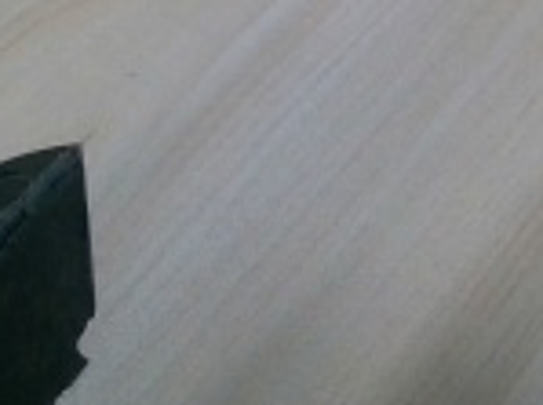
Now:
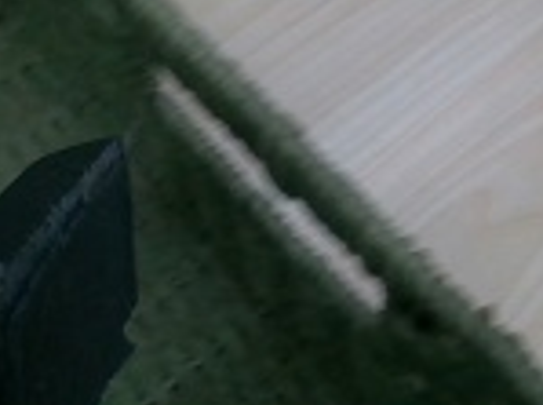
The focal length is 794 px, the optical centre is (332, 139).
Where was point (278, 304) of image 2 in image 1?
out of view
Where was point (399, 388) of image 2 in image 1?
out of view
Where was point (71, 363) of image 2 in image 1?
on the gripper
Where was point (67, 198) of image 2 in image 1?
on the gripper
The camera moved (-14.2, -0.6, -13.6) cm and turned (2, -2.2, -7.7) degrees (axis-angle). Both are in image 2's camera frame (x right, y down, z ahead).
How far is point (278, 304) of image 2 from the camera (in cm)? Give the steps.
Match in image 1: out of view, so can't triangulate
Depth by eye ≈ 23.0 cm
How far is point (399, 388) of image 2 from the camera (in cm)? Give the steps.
Match in image 1: out of view, so can't triangulate
Depth by eye ≈ 18.7 cm
